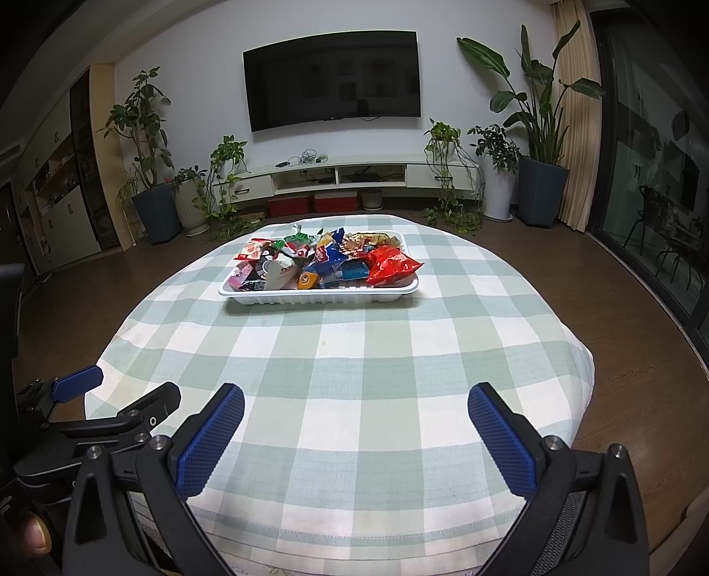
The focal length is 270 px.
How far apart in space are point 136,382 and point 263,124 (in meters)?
2.070

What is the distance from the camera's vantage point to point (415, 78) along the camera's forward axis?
143.6 cm

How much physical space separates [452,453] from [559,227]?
2.502 m

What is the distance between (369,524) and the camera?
0.122 meters

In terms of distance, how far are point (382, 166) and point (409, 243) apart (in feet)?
5.379

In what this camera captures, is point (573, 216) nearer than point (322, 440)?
No

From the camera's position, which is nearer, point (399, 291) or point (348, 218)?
point (399, 291)

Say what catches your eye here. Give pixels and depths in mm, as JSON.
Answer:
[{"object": "low white cabinet", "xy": [346, 175], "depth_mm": 1838}, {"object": "TV", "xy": [333, 78], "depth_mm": 1445}]

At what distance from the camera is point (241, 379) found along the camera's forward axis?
0.735ft

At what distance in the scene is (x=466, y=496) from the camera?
129 millimetres

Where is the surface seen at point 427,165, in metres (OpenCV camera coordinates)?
(0.478, -0.927, 1.596)

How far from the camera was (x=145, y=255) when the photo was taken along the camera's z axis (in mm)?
1741

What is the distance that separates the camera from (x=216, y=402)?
0.280ft

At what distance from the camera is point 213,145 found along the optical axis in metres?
1.678

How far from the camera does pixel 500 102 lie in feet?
3.761

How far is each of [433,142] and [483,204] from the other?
602 millimetres

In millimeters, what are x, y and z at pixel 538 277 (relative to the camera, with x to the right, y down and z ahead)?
(969, -152, 1210)

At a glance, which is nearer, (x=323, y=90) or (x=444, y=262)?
(x=444, y=262)
